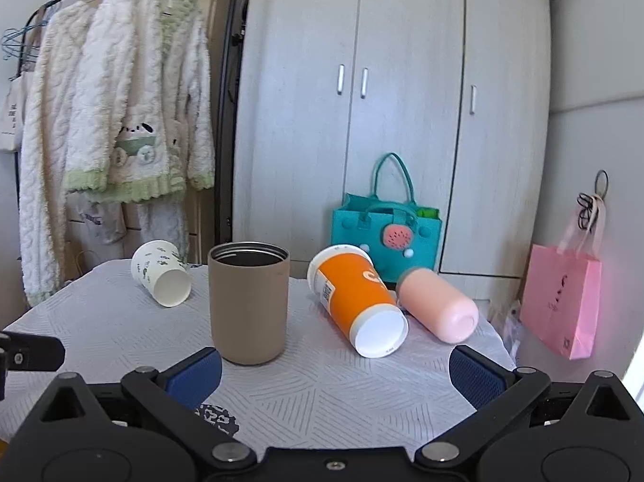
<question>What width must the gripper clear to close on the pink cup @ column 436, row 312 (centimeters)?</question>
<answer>5.7 centimeters or so.</answer>
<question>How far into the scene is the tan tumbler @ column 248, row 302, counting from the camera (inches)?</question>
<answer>11.5 inches, roughly.</answer>
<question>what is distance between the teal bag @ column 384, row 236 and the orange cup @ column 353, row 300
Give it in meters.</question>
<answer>Looks like 0.575 meters.</answer>
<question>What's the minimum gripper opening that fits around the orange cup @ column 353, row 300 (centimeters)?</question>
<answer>Somewhere near 6.8 centimeters.</answer>
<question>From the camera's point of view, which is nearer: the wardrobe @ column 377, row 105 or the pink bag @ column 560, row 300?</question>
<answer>The pink bag, by the look of it.</answer>
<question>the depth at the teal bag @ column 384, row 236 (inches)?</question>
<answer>It's about 35.8 inches away.</answer>
